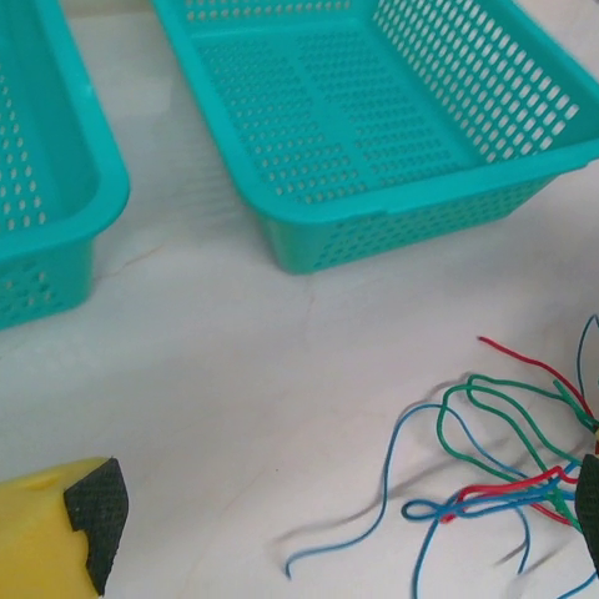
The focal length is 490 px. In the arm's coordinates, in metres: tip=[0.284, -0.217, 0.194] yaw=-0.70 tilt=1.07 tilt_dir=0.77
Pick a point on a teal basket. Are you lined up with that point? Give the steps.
Teal basket: at (377, 125)
Going straight down, the gripper lands at: (284, 575)
Error right in the image ~ 0.055 m
Error up in the image ~ 0.342 m
Image right, in the arm's axes = (cos(yaw), sin(yaw)) = (cos(-0.70), sin(-0.70)) = (0.765, -0.644)
Image up, in the arm's axes = (-sin(yaw), cos(yaw)) = (0.644, 0.765)
Move = error right * image right + error up * image up = 0.055 * (0.765, -0.644) + 0.342 * (0.644, 0.765) = (0.262, 0.226) m
Target = tip + move = (0.284, -0.217) + (0.262, 0.226) = (0.546, 0.009) m
Distance to move = sqrt(0.262**2 + 0.226**2) = 0.346 m
Lined up (within 0.02 m)? 0.346 >= 0.02, so no
